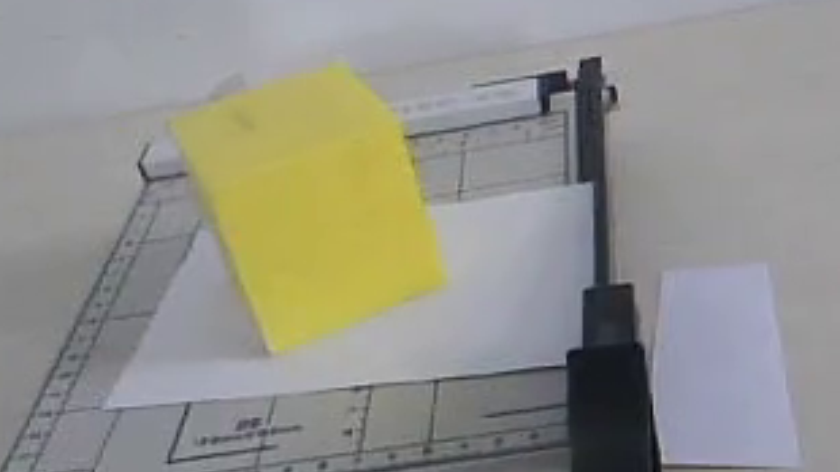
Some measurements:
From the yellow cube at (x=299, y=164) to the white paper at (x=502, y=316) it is 7.5 centimeters.
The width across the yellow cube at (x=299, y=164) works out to 6.1 centimeters.
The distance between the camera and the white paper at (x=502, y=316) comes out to 40.8 centimeters.
